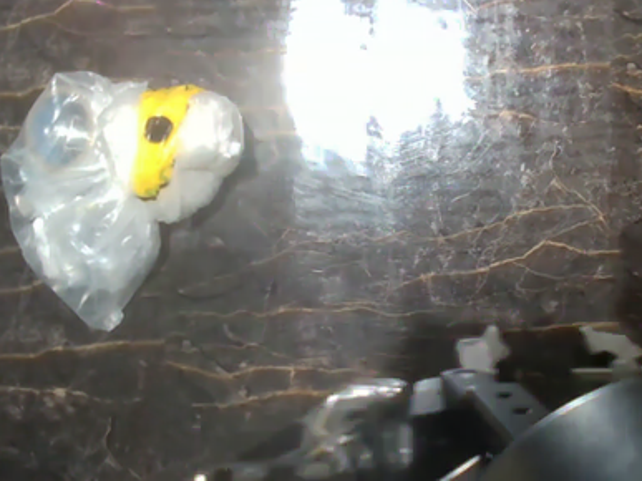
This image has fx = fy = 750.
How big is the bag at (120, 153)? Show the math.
Actual size ≈ 12.2 cm
Edge pixels: (33, 270), (170, 88)
Size in the image = √((170 − 33)² + (270 − 88)²) = 228 px
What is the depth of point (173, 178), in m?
0.363
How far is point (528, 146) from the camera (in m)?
0.421
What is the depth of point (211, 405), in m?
0.422
